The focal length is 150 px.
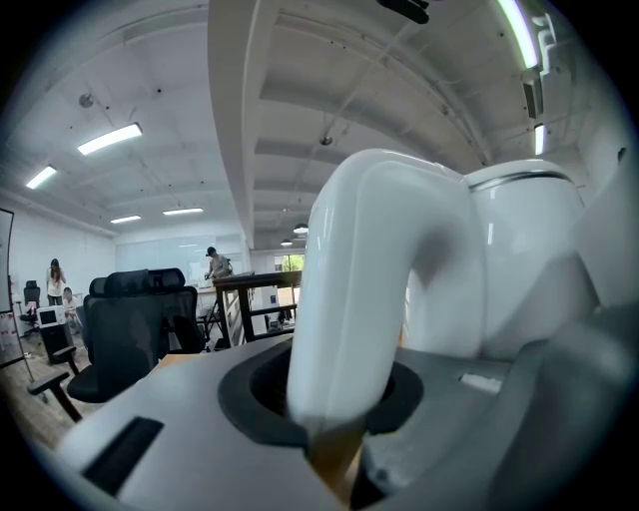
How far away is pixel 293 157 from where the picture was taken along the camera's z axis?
3.18m

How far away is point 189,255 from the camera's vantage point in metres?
4.28

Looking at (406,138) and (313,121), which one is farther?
(406,138)

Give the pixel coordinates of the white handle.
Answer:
(375, 290)

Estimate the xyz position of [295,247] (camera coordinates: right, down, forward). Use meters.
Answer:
(-1.056, -0.395, 6.460)

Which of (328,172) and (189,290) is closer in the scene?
(189,290)

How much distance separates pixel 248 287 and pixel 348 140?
12.097 ft

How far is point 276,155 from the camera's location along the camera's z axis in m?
3.02

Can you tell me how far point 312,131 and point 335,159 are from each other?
44.02 inches

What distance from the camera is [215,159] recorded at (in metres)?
2.85

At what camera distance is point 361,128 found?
2.55 metres

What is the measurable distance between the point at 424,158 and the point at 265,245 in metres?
6.23

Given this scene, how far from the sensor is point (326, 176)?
435.1 cm

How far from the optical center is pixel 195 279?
434.8cm

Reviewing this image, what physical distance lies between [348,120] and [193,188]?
4649mm

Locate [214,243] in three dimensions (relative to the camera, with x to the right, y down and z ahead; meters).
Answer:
(-3.699, -0.462, 4.681)

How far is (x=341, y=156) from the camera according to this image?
3.52 m

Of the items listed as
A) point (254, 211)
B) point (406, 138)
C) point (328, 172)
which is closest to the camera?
point (406, 138)
